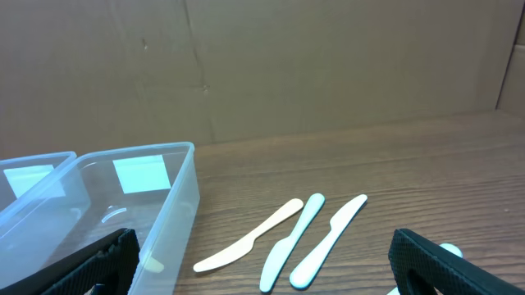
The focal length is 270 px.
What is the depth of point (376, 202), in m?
0.378
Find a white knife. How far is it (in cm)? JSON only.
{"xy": [238, 250], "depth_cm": 33.1}
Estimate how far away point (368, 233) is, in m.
0.329
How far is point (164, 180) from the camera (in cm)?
43.8
